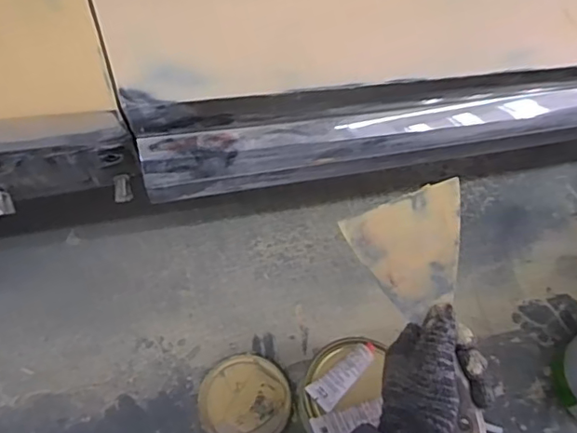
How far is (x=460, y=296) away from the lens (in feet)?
3.167

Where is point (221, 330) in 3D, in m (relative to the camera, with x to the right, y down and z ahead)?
(-0.118, 0.198, 0.940)

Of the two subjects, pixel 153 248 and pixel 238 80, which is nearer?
pixel 238 80

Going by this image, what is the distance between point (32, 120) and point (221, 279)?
0.559 metres

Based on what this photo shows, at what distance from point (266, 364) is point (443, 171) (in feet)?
1.714

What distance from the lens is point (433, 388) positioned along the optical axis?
0.419 meters

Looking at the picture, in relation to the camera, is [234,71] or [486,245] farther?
[486,245]

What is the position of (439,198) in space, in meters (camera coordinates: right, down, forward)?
(0.132, -0.015, 0.488)

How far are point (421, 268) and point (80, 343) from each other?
2.159ft

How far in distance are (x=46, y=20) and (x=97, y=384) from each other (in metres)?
0.669

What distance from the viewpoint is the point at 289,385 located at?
0.885 metres

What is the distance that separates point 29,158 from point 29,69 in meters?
0.174

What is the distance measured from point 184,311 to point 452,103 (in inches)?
22.66

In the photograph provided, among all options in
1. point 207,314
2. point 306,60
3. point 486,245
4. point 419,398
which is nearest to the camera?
point 419,398

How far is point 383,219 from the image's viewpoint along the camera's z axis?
510mm

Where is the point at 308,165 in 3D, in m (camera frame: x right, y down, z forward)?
(0.022, -0.057, 0.619)

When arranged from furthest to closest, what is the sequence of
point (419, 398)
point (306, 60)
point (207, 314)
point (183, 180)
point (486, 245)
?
point (486, 245) > point (207, 314) > point (183, 180) > point (306, 60) > point (419, 398)

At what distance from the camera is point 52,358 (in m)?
0.895

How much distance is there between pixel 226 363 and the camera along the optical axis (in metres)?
0.896

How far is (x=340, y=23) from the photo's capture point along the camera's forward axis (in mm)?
451

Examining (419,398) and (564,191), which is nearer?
(419,398)

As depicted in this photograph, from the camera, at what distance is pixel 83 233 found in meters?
1.021

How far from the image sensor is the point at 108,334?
3.012 ft
